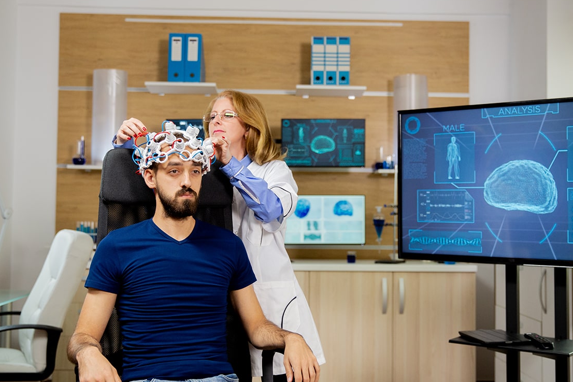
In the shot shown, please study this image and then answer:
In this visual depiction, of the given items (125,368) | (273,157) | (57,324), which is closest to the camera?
(125,368)

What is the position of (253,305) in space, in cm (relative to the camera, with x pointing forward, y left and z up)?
(176, 11, -37)

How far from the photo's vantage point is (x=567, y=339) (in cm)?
206

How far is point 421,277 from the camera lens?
3357 mm

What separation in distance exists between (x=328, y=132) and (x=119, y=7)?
69.1 inches

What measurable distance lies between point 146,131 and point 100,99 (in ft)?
7.01

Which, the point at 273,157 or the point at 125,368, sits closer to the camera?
the point at 125,368

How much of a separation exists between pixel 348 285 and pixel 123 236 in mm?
1964

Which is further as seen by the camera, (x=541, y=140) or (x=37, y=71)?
(x=37, y=71)

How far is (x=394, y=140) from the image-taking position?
12.5ft

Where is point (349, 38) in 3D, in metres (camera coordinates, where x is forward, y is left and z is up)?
(3.68, -0.43, 1.04)

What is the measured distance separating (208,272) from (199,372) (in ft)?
0.95

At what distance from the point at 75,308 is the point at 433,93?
2.80m

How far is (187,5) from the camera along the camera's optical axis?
12.8ft

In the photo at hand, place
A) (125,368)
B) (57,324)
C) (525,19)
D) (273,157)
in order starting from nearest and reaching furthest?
(125,368), (273,157), (57,324), (525,19)

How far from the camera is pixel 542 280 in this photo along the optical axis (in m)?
2.71

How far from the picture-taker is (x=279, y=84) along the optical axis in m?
3.90

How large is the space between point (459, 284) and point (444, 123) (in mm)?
1411

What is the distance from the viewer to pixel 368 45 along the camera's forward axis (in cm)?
390

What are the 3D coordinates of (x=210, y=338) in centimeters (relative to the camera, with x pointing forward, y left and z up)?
(164, 23, -44)

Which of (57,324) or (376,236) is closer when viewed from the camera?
(57,324)

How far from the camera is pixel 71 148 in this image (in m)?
3.87

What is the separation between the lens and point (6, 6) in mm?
3765
